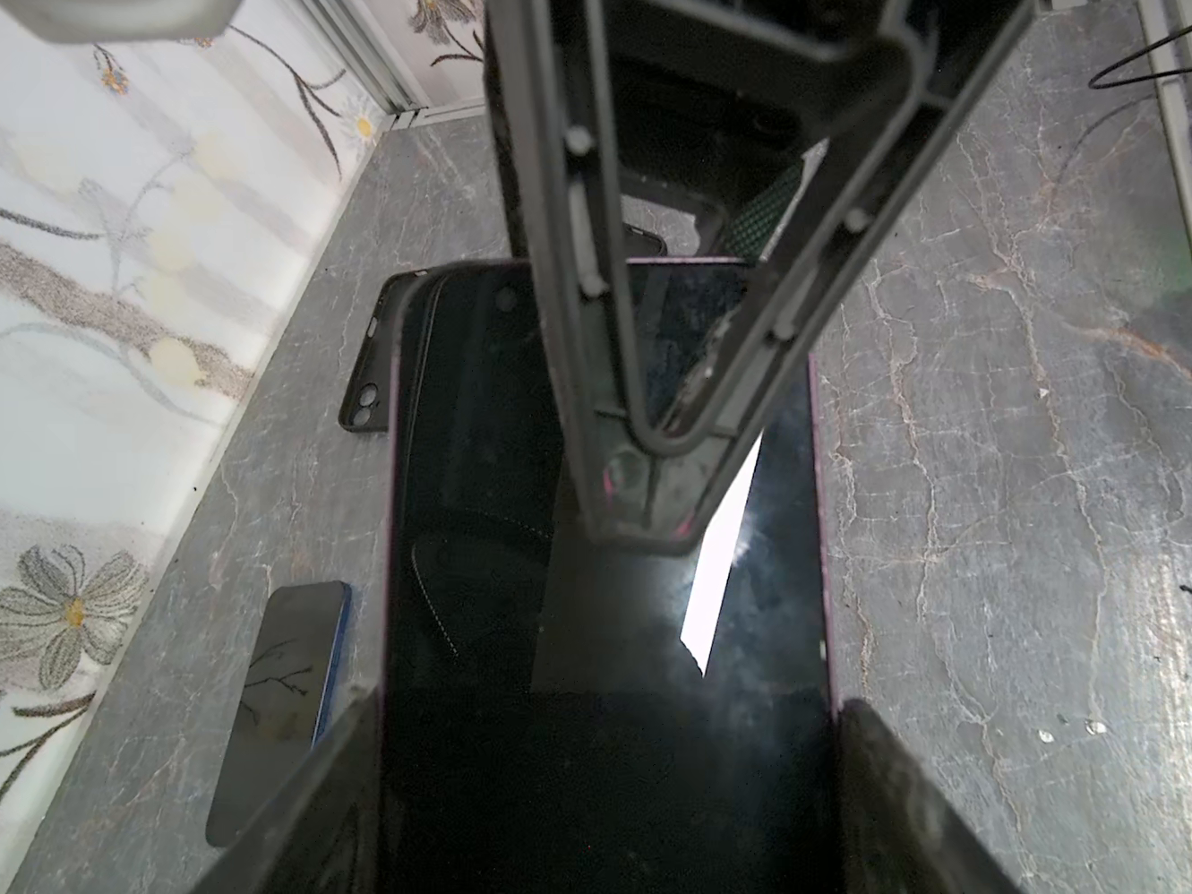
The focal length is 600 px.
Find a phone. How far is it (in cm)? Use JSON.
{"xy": [611, 718], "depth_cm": 8.5}
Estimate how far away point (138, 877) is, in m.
0.388
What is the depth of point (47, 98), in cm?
47.7
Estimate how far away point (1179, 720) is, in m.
0.253
